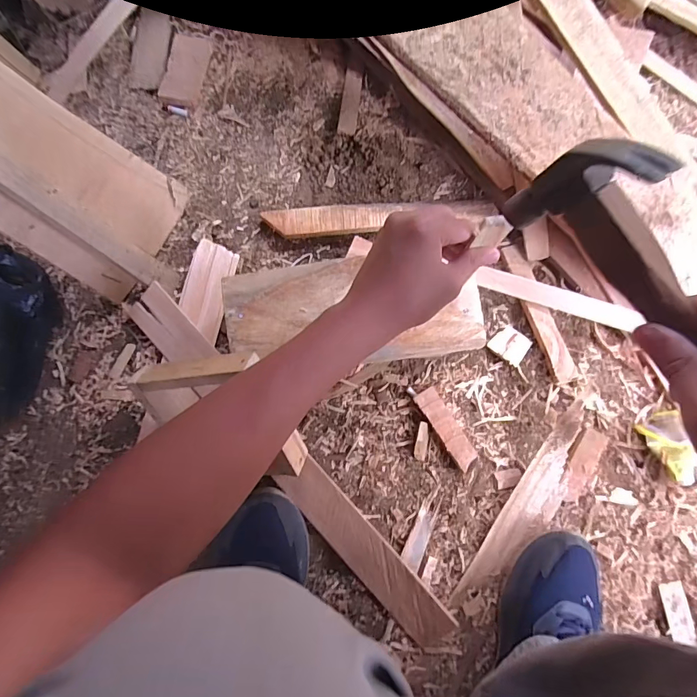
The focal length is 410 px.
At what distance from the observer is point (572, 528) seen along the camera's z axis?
1.742ft

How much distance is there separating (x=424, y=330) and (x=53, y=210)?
39.6 cm

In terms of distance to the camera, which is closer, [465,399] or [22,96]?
[22,96]

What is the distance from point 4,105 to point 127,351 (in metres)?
0.273

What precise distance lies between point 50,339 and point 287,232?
32.9 cm

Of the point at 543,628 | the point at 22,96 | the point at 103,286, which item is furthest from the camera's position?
the point at 103,286

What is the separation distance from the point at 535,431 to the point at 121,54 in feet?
2.618

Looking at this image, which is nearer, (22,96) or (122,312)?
(22,96)

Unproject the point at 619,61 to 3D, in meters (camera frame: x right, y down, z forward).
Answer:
(0.326, -0.345, 0.496)

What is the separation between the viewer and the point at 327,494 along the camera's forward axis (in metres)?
0.488

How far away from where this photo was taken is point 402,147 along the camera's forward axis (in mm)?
595

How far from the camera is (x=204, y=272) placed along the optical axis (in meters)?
0.547

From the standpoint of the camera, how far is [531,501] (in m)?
0.523

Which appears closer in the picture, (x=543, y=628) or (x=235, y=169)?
(x=543, y=628)

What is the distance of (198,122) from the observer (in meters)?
0.593

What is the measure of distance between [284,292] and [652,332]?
0.316m

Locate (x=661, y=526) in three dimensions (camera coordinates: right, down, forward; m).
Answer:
(0.400, 0.228, 0.527)

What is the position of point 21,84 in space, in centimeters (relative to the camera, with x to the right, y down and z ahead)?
(-31.0, -24.9, 39.0)

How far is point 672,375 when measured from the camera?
23.8cm

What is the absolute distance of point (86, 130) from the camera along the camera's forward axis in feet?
1.458

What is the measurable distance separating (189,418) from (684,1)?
2.783 feet

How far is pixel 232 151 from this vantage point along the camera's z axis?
59.1cm

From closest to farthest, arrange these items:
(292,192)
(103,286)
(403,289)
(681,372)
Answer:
(681,372), (403,289), (103,286), (292,192)
